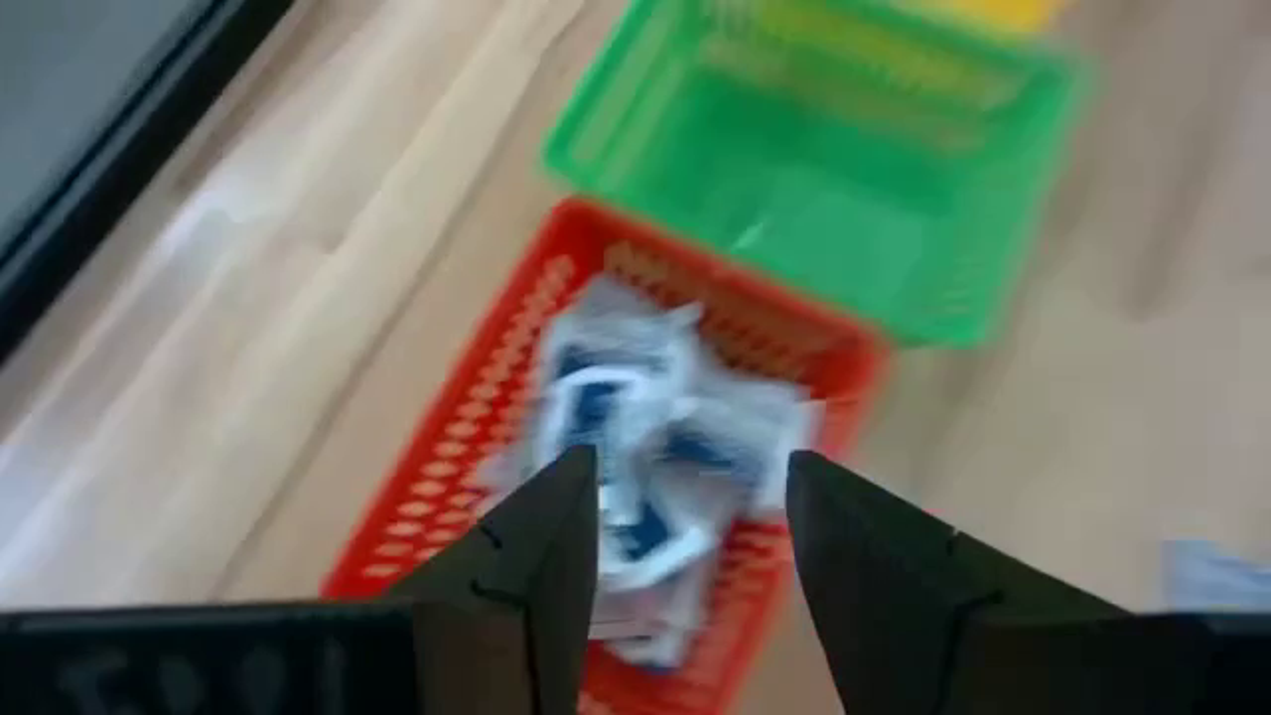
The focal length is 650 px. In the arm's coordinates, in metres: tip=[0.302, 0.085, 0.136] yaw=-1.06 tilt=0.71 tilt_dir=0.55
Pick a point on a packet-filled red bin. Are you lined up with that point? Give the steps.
Packet-filled red bin: pixel (783, 338)
Where the gripper would land, going straight down: (686, 533)
Error right in the picture ≈ 0.033 m
Error up in the picture ≈ 0.062 m
Picture right, in the arm's axes = (cos(yaw), sin(yaw)) = (cos(-1.06), sin(-1.06)) = (0.489, -0.872)
Picture up, in the arm's axes = (-sin(yaw), cos(yaw)) = (0.872, 0.489)
Move = error right × picture right + error up × picture up = 0.033 × (0.489, -0.872) + 0.062 × (0.872, 0.489) = (0.070, 0.002) m
Target = tip + move = (0.302, 0.085) + (0.070, 0.002) = (0.372, 0.087) m
Distance to move = √(0.070² + 0.002²) = 0.070 m
Lined up (within 0.02 m)? 0.070 ≥ 0.02, so no
